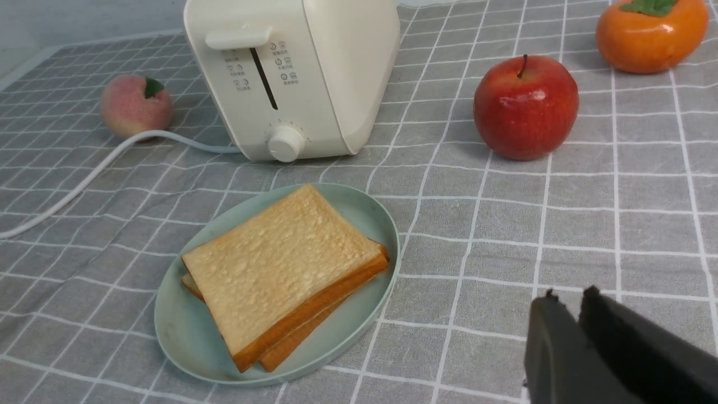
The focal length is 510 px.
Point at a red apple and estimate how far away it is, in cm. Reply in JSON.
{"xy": [527, 90], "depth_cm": 37.9}
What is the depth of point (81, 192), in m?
0.57
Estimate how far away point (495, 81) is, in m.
0.40
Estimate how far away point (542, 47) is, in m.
0.55
